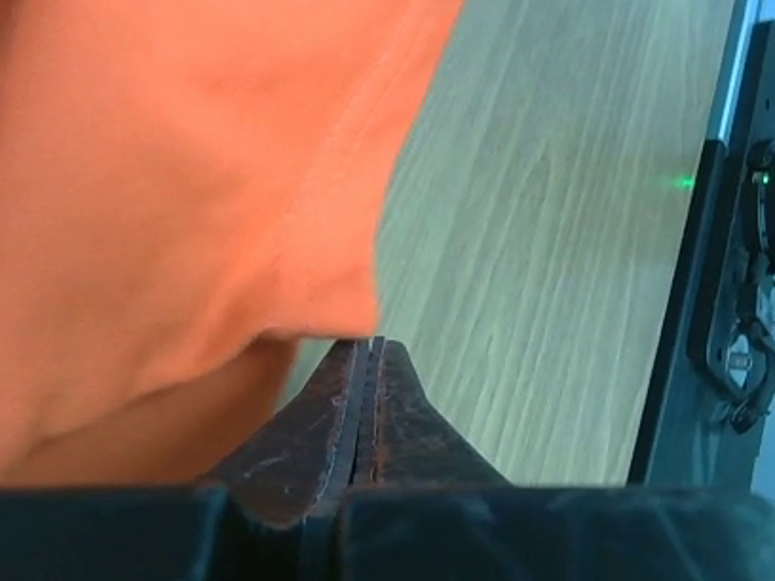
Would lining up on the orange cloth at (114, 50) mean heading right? no
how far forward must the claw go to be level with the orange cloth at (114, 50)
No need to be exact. Roughly 1 centimeter ahead of the tips.
